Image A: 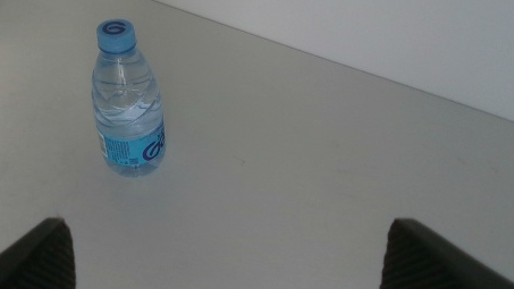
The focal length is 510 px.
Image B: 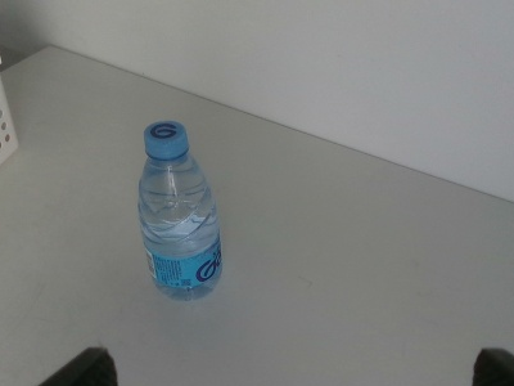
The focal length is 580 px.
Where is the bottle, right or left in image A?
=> left
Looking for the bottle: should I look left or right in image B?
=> left
